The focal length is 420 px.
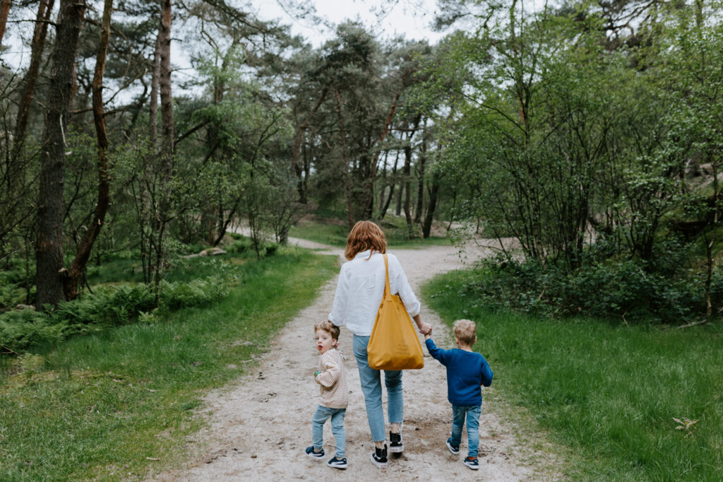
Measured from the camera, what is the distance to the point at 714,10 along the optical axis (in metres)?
6.56

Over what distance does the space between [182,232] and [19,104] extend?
4.61 metres

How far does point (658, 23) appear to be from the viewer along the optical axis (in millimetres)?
7410

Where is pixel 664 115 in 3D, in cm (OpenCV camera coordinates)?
(500, -207, 693)

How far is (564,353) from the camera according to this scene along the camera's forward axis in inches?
222

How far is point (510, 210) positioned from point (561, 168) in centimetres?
129

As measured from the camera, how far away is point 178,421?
13.5ft

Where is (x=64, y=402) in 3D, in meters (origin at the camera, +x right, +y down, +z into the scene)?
(-3.05, 1.66, 4.31)

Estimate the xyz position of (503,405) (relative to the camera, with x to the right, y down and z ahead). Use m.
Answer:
(1.51, 1.75, 4.47)

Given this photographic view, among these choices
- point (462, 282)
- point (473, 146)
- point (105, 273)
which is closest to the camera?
point (473, 146)

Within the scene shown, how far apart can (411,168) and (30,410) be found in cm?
4269

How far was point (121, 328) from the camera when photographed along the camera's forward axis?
7.11m

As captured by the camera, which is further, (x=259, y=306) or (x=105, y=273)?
(x=105, y=273)

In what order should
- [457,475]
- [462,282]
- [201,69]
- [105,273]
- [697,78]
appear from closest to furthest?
1. [457,475]
2. [697,78]
3. [462,282]
4. [105,273]
5. [201,69]

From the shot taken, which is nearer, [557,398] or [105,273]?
[557,398]

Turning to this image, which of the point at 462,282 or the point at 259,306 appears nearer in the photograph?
the point at 259,306

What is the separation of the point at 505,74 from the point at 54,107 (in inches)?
332

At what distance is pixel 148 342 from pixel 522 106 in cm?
790

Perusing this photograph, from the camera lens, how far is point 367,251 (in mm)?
3494

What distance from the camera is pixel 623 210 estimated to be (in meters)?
7.84

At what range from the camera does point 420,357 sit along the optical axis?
321 cm

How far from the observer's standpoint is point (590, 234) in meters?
8.51

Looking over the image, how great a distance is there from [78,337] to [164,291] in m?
1.69
